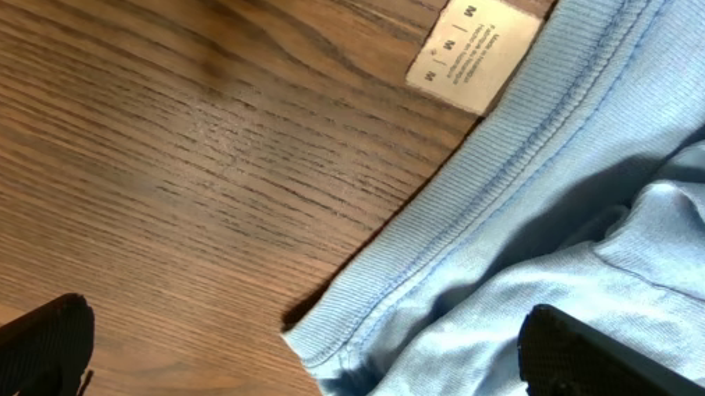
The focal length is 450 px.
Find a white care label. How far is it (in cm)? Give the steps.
Pixel: (479, 41)
Opposite edges: (444, 100), (501, 2)
Size in pixels = sqrt((501 - 444)^2 + (100 - 2)^2) = 113 px
Actual size ≈ 2.6 cm
Distance from the camera = focal length * actual size / size in pixels = 450 * 2.6 / 113 = 10.4 cm
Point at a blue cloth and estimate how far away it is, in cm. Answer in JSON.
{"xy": [581, 214], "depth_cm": 13.3}
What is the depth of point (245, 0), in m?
0.107
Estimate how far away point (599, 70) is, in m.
0.109
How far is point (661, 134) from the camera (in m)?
0.117
